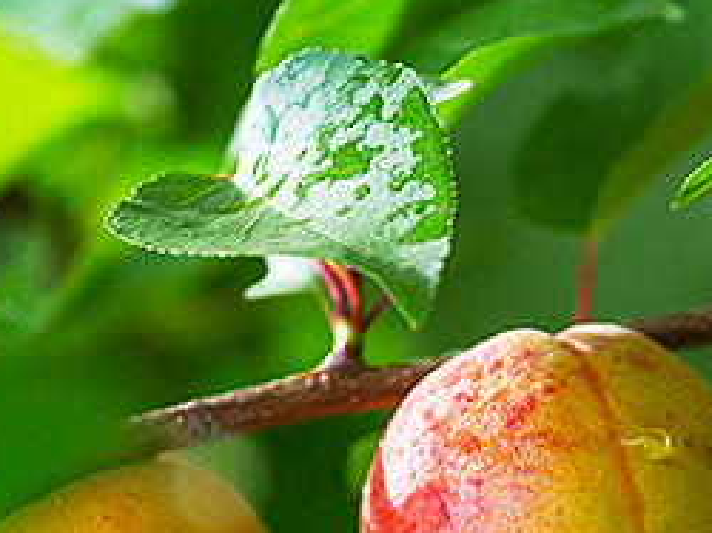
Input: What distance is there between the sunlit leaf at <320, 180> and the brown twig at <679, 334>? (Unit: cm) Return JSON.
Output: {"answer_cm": 5.3}
